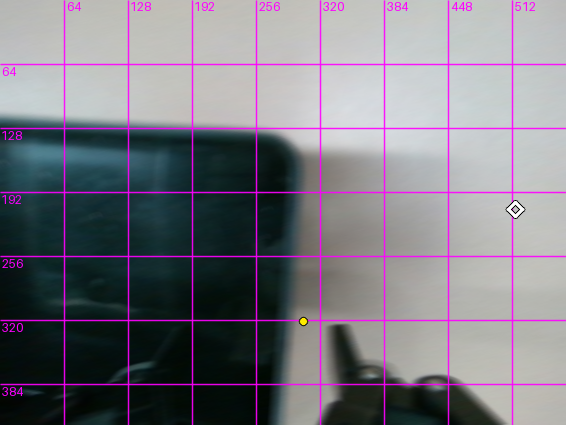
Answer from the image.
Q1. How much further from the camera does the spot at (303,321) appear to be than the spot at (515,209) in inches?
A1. about 1.5 in

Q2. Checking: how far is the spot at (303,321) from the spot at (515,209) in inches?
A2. about 6.2 in

